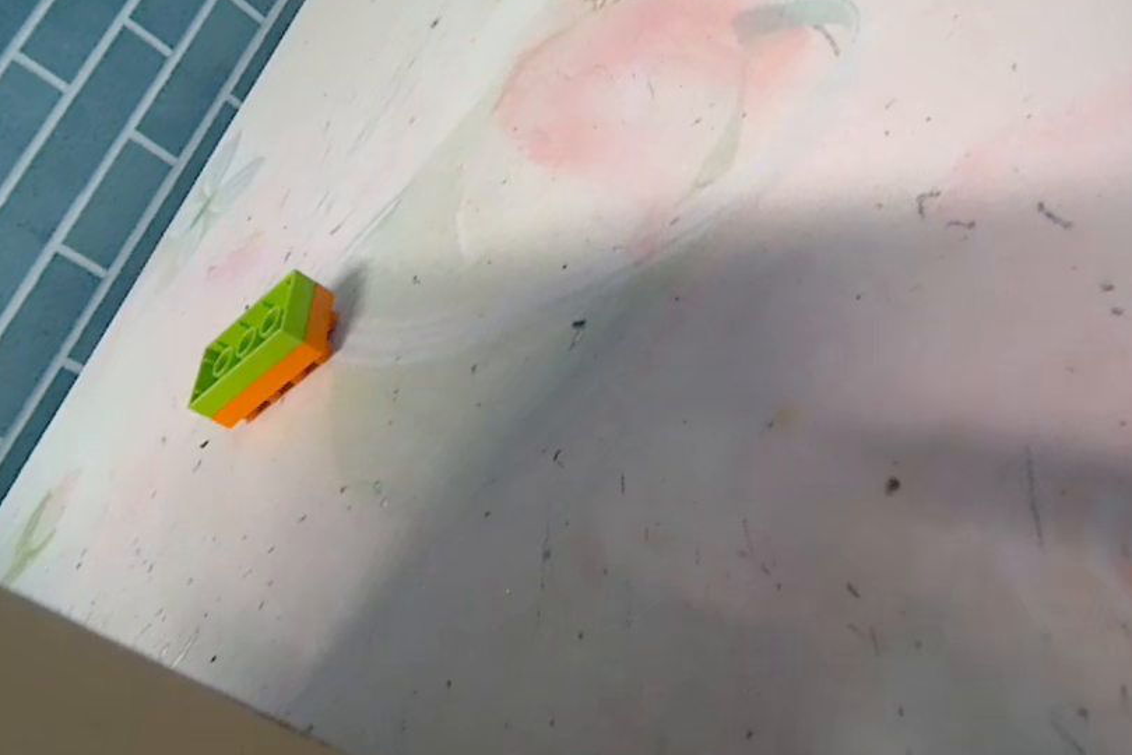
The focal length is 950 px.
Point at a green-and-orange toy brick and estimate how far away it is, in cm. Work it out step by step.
Pixel: (269, 348)
Endpoints: (194, 410), (333, 296)
Apparent span = sqrt((333 - 194)^2 + (410 - 296)^2) = 180 px
Real span ≈ 7.4 cm
Depth = focal length * real span / apparent span = 950 * 7.4 / 180 = 39.1 cm
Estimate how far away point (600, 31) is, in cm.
36.6
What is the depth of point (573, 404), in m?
0.26
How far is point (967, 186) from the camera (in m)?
0.21
